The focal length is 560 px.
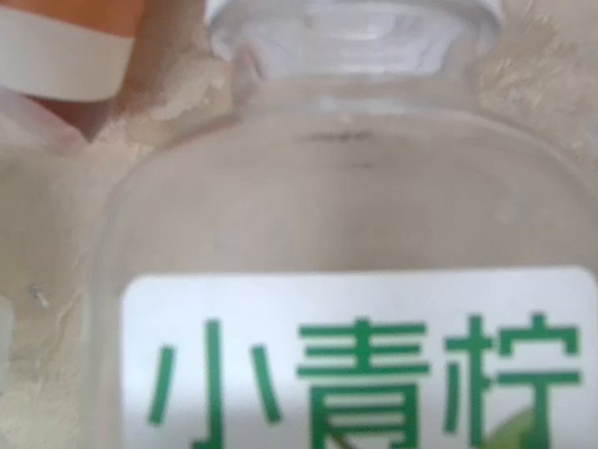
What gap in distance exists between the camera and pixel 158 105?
0.148m

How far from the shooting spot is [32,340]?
0.151m

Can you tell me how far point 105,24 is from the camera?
0.363 ft

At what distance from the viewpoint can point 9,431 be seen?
152 millimetres

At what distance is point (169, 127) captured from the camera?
147mm

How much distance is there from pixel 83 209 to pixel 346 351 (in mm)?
111

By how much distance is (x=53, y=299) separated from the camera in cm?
15.1

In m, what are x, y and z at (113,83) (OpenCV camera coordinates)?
(-0.037, -0.027, 0.119)

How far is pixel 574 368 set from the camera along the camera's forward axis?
5.7 cm

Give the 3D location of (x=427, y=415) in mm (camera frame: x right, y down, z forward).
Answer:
(13, 18, 57)

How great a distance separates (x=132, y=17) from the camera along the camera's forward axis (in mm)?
120
